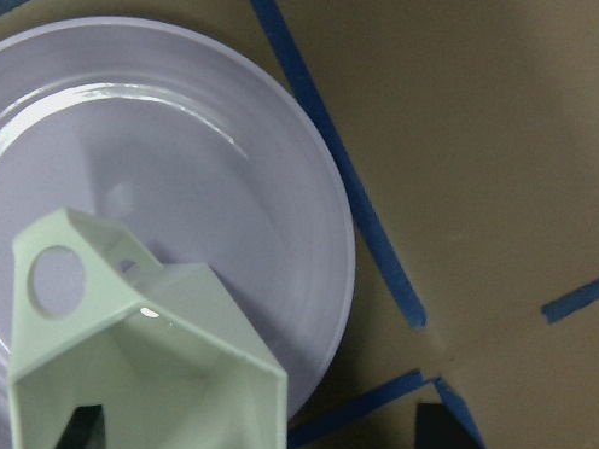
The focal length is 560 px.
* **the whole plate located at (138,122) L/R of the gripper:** left
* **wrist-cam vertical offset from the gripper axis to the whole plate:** up by 3.5 inches
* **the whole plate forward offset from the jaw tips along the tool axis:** 3.6 inches
